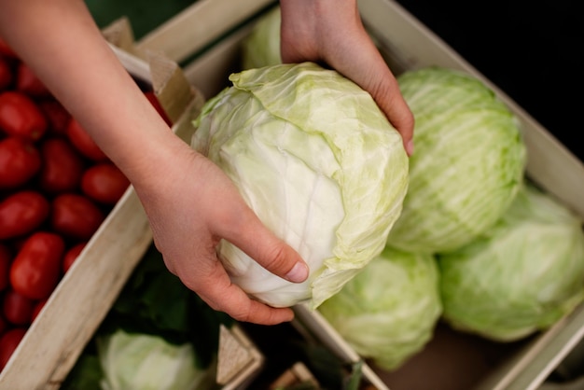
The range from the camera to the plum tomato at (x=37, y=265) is 27.2 in.
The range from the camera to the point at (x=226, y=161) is 21.6 in.
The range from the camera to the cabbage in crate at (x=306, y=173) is 21.1 in.
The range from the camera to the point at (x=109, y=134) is 18.3 in.
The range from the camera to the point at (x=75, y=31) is 17.7 in.
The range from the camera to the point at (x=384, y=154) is 22.0 in.
